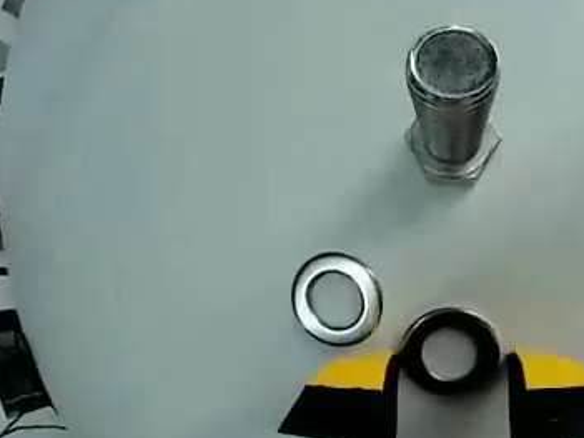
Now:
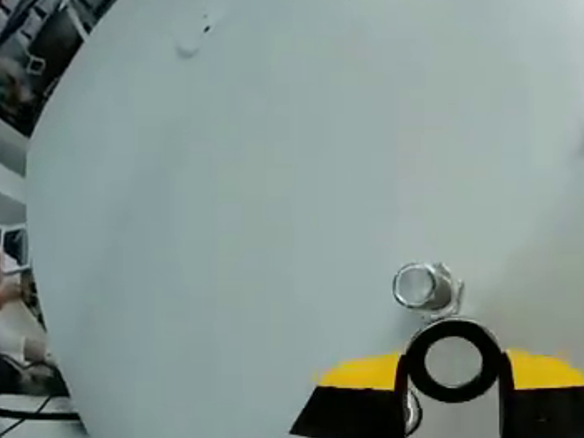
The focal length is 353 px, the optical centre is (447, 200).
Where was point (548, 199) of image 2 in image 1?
out of view
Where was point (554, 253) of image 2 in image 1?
out of view
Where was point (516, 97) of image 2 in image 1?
out of view
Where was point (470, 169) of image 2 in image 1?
out of view
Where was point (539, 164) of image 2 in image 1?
out of view
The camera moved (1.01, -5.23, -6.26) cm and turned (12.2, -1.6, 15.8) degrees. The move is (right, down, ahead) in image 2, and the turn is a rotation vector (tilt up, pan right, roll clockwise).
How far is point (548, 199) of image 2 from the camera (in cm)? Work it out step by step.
Match in image 1: out of view, so can't triangulate
Depth by eye ≈ 21.2 cm
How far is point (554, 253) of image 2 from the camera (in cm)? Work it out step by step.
Match in image 1: out of view, so can't triangulate
Depth by eye ≈ 20.1 cm
